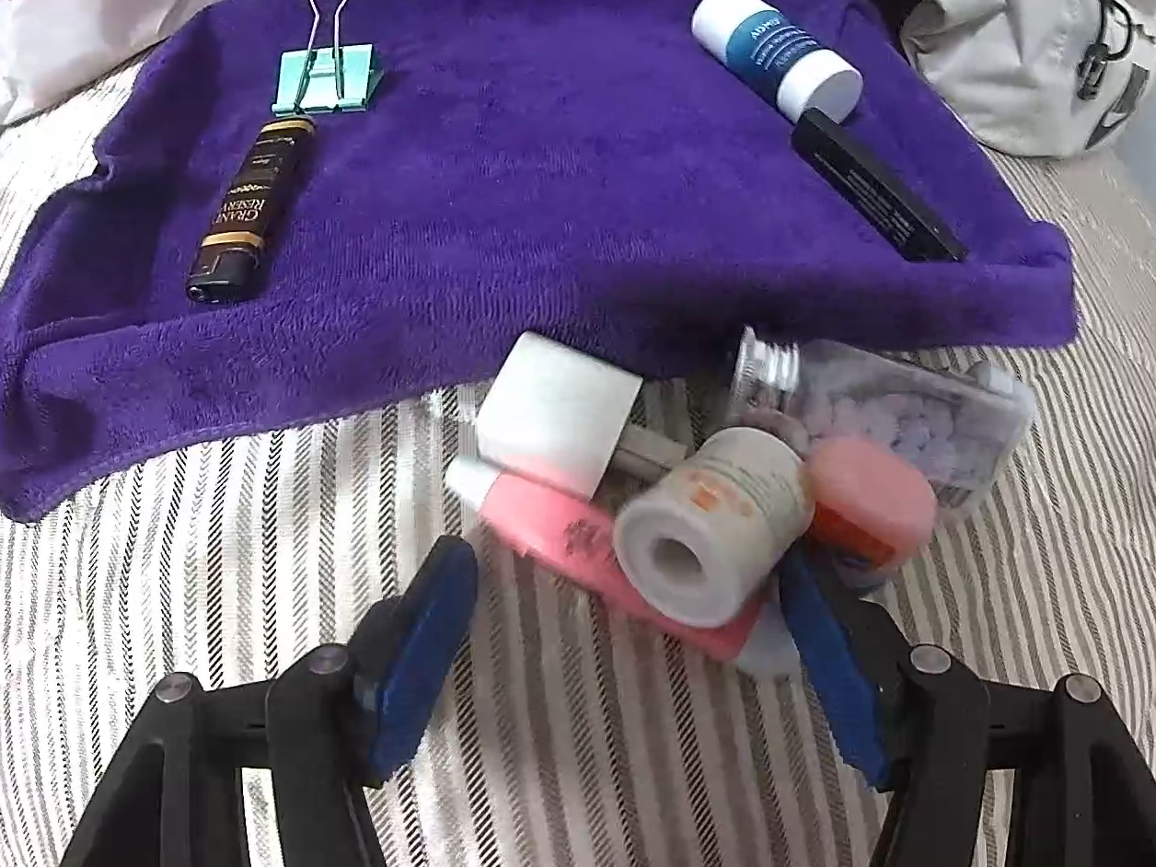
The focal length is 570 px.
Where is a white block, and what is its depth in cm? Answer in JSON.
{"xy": [560, 407], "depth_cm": 11.4}
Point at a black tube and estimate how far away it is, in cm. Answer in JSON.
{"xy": [875, 190], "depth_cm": 17.7}
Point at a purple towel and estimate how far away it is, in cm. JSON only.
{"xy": [544, 177], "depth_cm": 17.3}
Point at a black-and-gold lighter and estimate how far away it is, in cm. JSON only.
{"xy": [245, 214], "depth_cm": 13.8}
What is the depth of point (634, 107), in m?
0.20
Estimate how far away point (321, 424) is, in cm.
13.0
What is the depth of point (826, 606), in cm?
8.9
